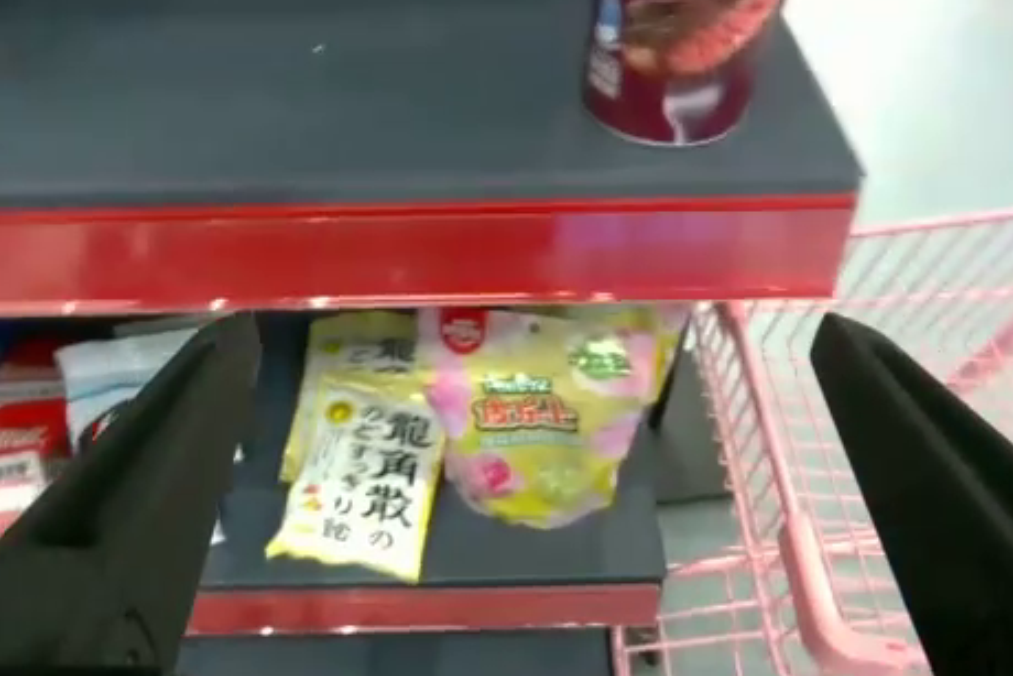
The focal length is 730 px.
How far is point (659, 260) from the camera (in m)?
0.27
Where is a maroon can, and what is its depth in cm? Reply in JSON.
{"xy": [683, 16], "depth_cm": 23.5}
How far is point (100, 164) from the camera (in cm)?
27.5
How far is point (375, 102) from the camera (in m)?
0.30
